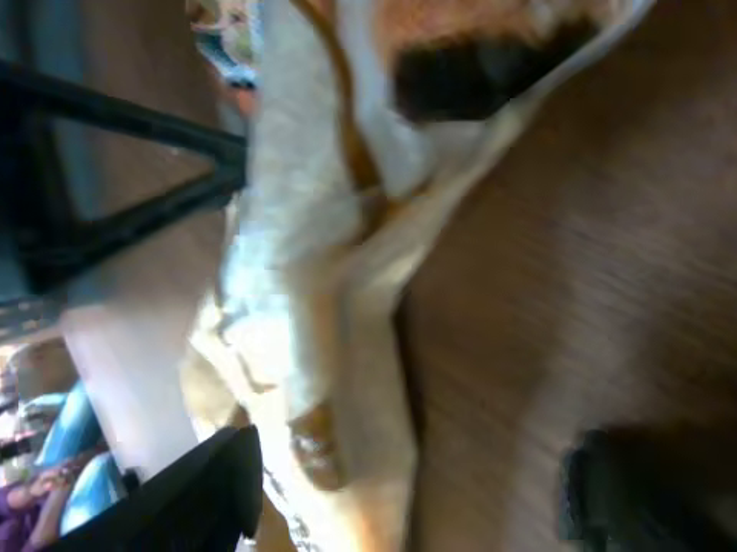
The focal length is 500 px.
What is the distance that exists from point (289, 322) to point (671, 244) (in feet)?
0.24

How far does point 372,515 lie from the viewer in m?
0.12

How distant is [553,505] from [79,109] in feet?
0.55

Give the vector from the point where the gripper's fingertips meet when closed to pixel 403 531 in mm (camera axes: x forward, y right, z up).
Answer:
(40, 2, -35)

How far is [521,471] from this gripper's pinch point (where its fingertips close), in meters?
0.03

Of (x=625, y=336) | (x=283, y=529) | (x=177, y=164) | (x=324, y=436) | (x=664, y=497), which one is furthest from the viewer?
(x=177, y=164)

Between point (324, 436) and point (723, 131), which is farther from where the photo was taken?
point (324, 436)

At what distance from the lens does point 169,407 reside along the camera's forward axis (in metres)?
0.34

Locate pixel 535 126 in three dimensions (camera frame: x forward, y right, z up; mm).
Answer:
(93, 32, 29)

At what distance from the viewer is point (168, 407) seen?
0.35 m

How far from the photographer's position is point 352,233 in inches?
4.19

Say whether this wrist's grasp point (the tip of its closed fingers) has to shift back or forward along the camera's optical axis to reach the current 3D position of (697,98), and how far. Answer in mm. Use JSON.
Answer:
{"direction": "back", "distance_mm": 24}

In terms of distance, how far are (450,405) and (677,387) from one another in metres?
0.06

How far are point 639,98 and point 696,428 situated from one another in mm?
55

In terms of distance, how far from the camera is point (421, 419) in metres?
0.14

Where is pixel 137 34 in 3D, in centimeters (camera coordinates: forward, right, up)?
(26.7, -12.0, 12.6)

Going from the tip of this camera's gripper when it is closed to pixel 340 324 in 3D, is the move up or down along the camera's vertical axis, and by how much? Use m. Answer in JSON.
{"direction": "up", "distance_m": 0.024}

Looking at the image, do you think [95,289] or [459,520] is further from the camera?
[95,289]

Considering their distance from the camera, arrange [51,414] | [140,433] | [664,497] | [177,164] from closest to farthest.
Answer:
[664,497]
[177,164]
[140,433]
[51,414]

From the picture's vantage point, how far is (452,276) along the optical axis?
0.12 metres

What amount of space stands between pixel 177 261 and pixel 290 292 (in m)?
0.19

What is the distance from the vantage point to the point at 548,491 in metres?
0.10

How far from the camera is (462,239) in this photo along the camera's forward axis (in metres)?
0.11

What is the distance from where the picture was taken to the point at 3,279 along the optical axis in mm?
153

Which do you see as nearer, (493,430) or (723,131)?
(723,131)

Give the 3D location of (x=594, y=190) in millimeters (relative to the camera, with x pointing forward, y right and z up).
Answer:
(85, 40, 15)

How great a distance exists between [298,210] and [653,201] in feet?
0.22
